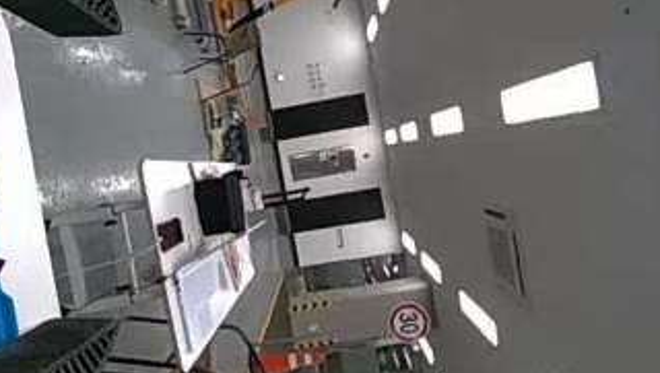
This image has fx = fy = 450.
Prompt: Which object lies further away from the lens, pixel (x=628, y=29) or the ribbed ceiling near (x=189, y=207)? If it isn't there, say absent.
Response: absent

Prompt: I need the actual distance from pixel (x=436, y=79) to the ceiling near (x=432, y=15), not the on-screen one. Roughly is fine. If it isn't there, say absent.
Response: The 3D distance between pixel (x=436, y=79) and the ceiling near (x=432, y=15) comes to 0.7 metres.

